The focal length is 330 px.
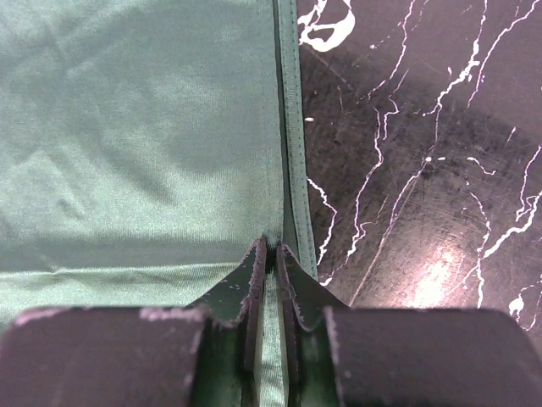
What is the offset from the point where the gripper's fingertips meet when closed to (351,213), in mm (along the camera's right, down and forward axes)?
(37, -17, 2)

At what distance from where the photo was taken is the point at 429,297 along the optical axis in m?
0.155

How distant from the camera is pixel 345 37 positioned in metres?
0.137

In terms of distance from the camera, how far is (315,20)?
0.137 m

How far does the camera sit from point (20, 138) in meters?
0.159

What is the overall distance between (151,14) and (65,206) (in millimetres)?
99

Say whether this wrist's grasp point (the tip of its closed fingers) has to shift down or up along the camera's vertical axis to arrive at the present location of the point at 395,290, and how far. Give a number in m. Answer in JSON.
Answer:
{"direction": "down", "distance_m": 0.020}

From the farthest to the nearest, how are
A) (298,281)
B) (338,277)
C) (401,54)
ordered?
(338,277)
(401,54)
(298,281)

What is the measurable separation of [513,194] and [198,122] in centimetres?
14.1

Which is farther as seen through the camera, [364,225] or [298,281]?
[364,225]

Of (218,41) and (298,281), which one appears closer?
(298,281)

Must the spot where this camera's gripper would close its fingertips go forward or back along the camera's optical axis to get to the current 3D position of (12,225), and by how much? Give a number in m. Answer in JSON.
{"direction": "forward", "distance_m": 0.019}

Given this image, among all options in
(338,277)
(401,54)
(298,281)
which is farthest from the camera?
(338,277)

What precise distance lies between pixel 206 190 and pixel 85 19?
0.295 feet

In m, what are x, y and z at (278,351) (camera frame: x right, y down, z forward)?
(0.002, 0.071, 0.163)

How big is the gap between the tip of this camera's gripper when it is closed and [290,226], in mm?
14

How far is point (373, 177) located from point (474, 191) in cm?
4.4

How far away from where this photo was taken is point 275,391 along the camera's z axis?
0.547ft

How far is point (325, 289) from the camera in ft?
0.296

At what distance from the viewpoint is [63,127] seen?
0.507 ft

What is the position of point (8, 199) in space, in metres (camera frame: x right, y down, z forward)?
(-0.135, -0.004, 0.166)

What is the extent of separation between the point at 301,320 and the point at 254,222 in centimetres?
8.5

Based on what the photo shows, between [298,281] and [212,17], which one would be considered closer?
[298,281]

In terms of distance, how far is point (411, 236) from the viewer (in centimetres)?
15.1

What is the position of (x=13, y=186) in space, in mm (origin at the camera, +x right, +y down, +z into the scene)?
(-131, -10, 164)

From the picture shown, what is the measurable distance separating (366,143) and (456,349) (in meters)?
0.124

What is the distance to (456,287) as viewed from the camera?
0.502 feet
